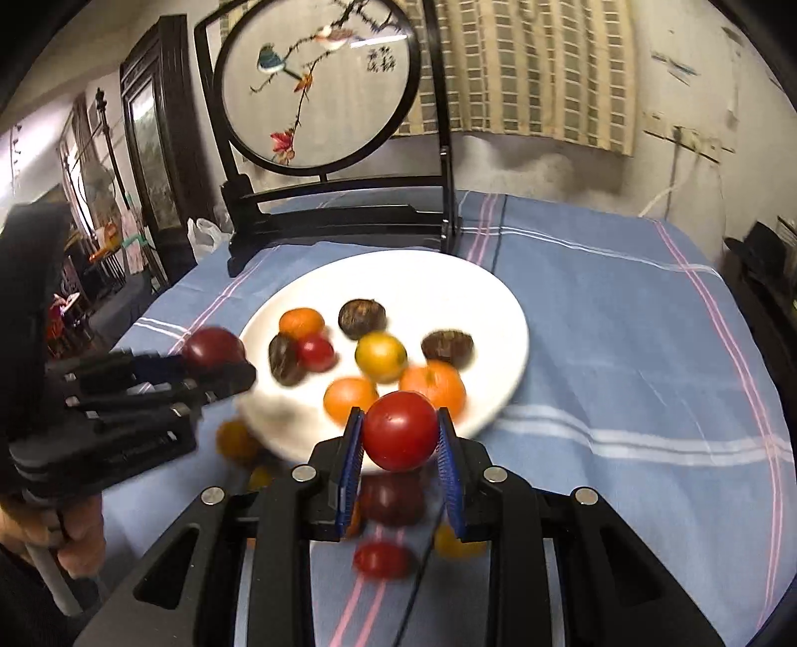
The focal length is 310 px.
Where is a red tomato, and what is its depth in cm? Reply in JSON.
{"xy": [400, 431], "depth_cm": 10.3}
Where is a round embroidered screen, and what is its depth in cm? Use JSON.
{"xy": [318, 84], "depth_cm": 27.3}
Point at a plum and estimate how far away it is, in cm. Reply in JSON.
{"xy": [391, 500], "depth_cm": 15.1}
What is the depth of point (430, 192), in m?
0.559
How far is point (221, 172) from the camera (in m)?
1.212
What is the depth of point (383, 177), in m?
0.349
